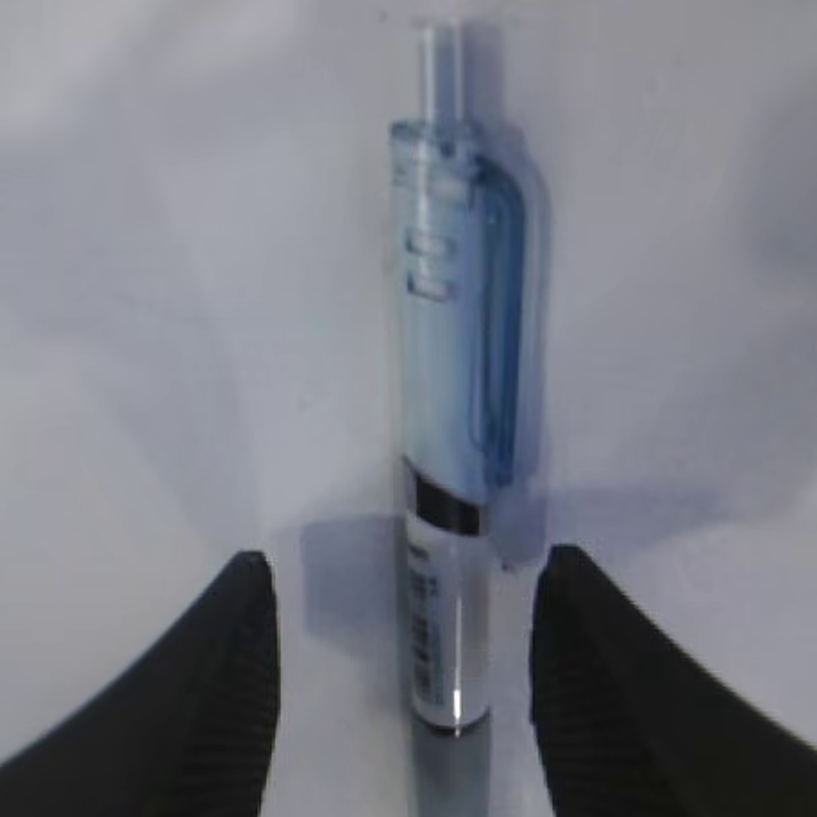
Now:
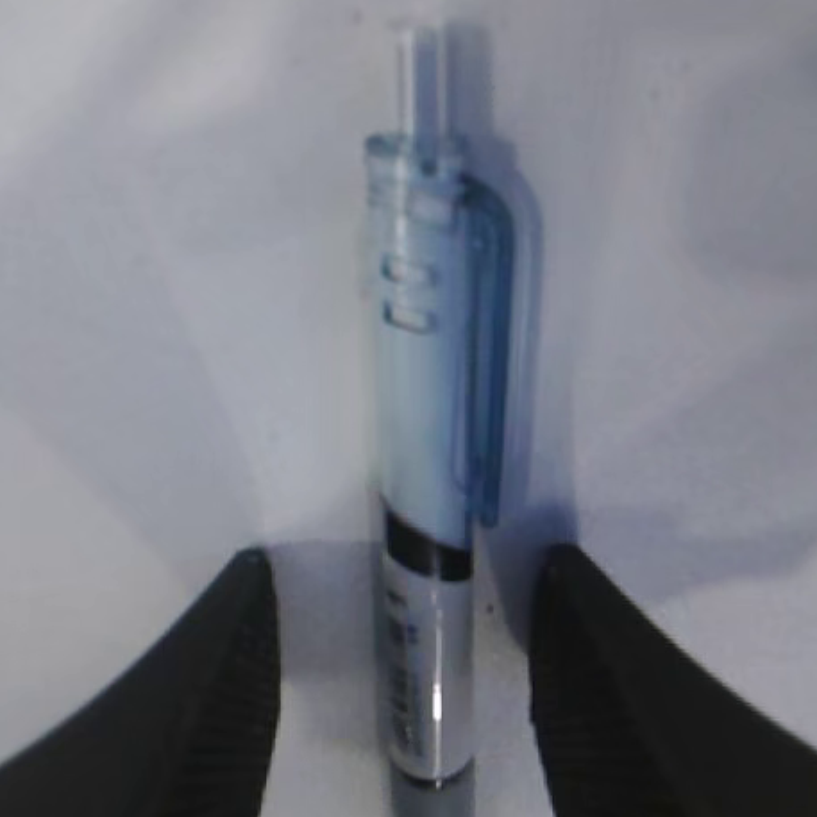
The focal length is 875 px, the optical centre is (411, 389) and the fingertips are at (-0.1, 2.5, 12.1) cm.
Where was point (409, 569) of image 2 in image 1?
[430, 524]
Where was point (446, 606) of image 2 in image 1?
[464, 560]
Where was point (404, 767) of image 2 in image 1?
[426, 716]
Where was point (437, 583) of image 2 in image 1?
[456, 538]
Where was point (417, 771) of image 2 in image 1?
[438, 719]
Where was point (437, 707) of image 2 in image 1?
[456, 656]
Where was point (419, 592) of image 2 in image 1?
[440, 547]
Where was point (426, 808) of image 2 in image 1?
[446, 757]
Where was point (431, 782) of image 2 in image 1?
[451, 730]
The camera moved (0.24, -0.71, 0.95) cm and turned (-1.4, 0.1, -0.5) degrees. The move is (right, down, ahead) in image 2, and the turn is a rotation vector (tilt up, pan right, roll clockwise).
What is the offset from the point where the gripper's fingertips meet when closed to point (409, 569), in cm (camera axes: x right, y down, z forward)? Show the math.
In image 1: (430, 524)
Lens distortion: small
Corrected for the turn = (430, 524) rotated by (1.4, -0.1, 0.5) degrees = (427, 502)
Parallax in y = 502 − 569 = -67 px
Pixels from centre = 502 − 389 = 113 px
Depth = (focal length × move down − pixels from centre × move ahead) ÷ parallax = (875 × (-0.71) − 113 × 0.95) ÷ (-67) = (-621.25 − 107.35) ÷ (-67) = -728.6 ÷ (-67) = 10.9 cm
Right of the camera = (x − centre x) × depth ÷ focal length = (409 − 411) × 10.9 ÷ 875 = 0.0 cm
Down from the camera = (y − centre y) × depth ÷ focal length = (569 − 389) × 10.9 ÷ 875 = 2.2 cm
From the fingertips = (right, down, depth) − fingertips = (0.0, 2.2, 10.9) − (-0.1, 2.5, 12.1) = (0.1, -0.3, -1.2) cm
Would closing now pinch that exact spot? yes
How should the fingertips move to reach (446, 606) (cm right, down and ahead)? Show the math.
In image 1: (464, 560)
Lens distortion: small
Corrected for the turn = (464, 560) rotated by (1.4, -0.1, 0.5) degrees = (461, 538)
Parallax in y = 538 − 606 = -68 px
Pixels from centre = 538 − 389 = 149 px
Depth = (focal length × move down − pixels from centre × move ahead) ÷ parallax = (875 × (-0.71) − 149 × 0.95) ÷ (-68) = (-621.25 − 141.55) ÷ (-68) = -762.8 ÷ (-68) = 11.2 cm
Right of the camera = (x − centre x) × depth ÷ focal length = (446 − 411) × 11.2 ÷ 875 = 0.4 cm
Down from the camera = (y − centre y) × depth ÷ focal length = (606 − 389) × 11.2 ÷ 875 = 2.8 cm
From the fingertips = (right, down, depth) − fingertips = (0.4, 2.8, 11.2) − (-0.1, 2.5, 12.1) = (0.5, 0.3, -0.9) cm
Would closing now pinch that exact spot? yes
